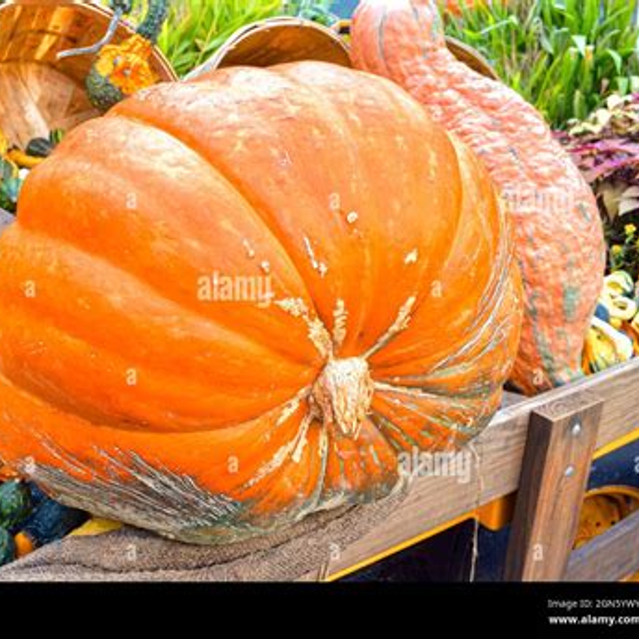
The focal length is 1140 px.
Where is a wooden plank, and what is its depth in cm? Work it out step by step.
Pixel: (552, 487)
Edge pixels: (530, 578), (576, 392)
Size in pixels = sqrt((576 - 530)**2 + (578 - 392)**2) = 192 px
Actual size ~ 28.1 cm
Distance from the camera = focal length * actual size / size in pixels = 1140 * 28.1 / 192 = 166.8 cm
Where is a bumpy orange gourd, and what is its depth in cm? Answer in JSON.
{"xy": [246, 301], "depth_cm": 120.8}
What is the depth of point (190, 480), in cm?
124.4
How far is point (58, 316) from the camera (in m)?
1.238
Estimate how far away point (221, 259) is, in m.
1.204
